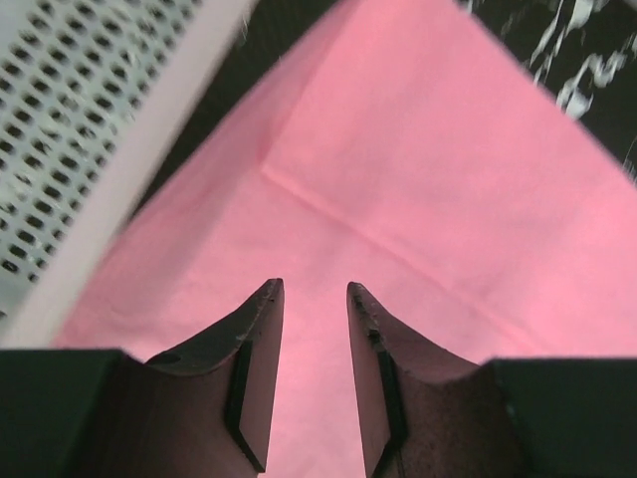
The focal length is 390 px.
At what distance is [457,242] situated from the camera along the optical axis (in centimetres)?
25.0

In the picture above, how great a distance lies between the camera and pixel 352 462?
0.830ft

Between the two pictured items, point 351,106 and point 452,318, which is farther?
point 452,318

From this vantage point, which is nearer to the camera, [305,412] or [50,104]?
[50,104]

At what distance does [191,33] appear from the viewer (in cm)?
12.2

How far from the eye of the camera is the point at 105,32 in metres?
0.21

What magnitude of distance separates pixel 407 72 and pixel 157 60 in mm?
145

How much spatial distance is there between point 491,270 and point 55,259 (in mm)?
238

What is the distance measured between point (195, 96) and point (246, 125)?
10.4 centimetres

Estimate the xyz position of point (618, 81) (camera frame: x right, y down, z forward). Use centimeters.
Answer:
(19.9, -10.8, 25.6)

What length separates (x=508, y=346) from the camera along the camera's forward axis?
0.857 feet

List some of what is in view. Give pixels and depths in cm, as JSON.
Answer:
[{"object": "basket", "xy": [69, 139], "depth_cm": 21.0}]

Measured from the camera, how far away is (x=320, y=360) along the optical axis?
0.803ft

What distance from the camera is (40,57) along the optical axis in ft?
0.67

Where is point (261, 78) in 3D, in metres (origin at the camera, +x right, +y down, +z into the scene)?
(-0.034, -0.096, 0.226)

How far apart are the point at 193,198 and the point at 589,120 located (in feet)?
0.86

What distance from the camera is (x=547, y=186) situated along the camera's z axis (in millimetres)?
255

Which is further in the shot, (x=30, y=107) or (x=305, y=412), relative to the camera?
(x=305, y=412)
